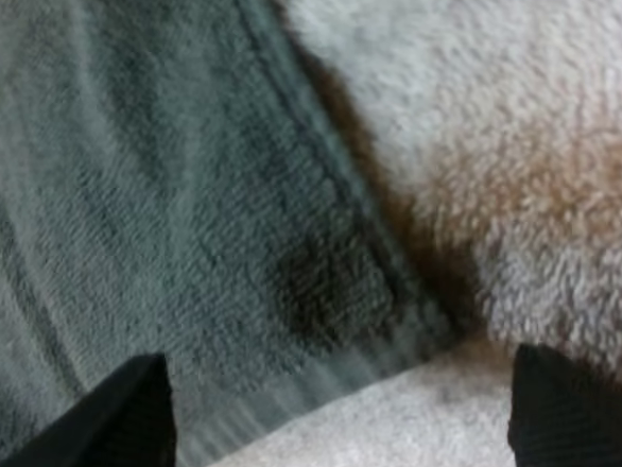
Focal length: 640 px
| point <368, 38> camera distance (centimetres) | 13 |
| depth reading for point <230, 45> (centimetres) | 15 |
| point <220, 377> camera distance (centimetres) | 18 |
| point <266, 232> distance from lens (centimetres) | 15 |
